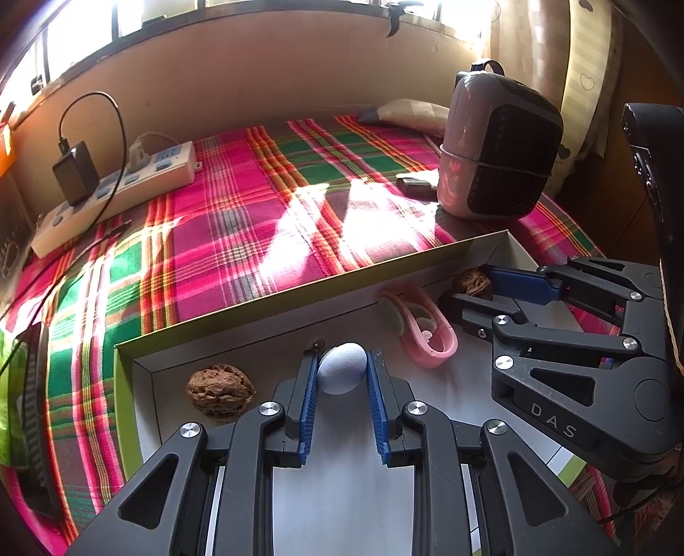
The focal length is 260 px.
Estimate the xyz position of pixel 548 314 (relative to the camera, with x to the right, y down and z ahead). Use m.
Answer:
(0.135, 0.016, 0.133)

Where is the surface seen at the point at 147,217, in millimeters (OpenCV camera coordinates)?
(-184, -69, 193)

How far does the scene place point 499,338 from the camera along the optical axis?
0.096 metres

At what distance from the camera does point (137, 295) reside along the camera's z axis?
0.143m

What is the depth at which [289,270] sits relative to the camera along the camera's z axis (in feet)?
0.540

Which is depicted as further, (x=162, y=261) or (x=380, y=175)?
(x=380, y=175)

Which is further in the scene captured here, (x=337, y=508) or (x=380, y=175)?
(x=380, y=175)

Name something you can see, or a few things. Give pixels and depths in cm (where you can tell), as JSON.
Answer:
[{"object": "grey box", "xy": [299, 295], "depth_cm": 11.7}, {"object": "pink clip", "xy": [420, 327], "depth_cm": 12.9}, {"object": "pale grey-white ball", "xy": [342, 368], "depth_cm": 10.6}, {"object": "plaid cloth", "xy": [256, 223], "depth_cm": 18.9}, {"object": "white power strip", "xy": [115, 193]}]

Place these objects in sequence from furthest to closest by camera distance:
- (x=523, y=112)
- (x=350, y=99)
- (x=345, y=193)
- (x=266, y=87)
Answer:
(x=350, y=99)
(x=266, y=87)
(x=345, y=193)
(x=523, y=112)

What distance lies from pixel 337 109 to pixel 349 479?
0.480m

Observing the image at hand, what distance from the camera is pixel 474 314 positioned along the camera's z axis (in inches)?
4.76

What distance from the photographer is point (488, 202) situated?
0.604 feet

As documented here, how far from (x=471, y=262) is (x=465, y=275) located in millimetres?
24

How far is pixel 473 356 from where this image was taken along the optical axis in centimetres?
13.6

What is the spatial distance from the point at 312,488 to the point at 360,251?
0.146m

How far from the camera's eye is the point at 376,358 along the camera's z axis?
110mm

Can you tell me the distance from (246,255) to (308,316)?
72mm

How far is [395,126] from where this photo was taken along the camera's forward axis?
1.129 ft
